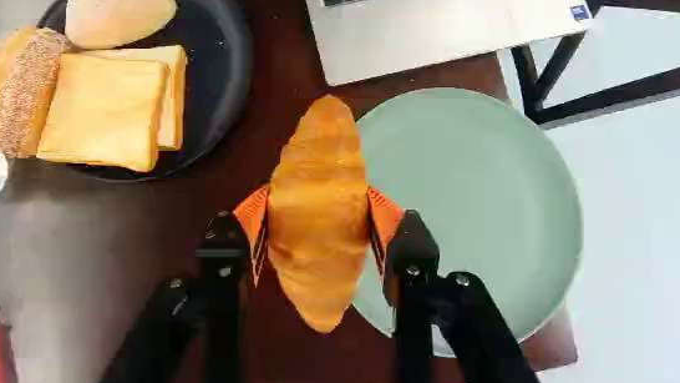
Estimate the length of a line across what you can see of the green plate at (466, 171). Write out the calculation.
Real size: about 24.1 cm
Endpoints: (406, 94), (564, 294)
Size in pixels = sqrt((564 - 406)^2 + (294 - 94)^2) = 255 px
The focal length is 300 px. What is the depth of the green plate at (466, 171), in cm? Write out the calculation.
Depth = focal length * real size / size in pixels = 300 * 24.1 / 255 = 28.4 cm
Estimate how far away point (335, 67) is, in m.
0.316
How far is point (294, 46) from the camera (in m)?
0.334
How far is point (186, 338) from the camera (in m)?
0.116
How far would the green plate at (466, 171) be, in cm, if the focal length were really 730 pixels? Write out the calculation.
Depth = focal length * real size / size in pixels = 730 * 24.1 / 255 = 69.0 cm
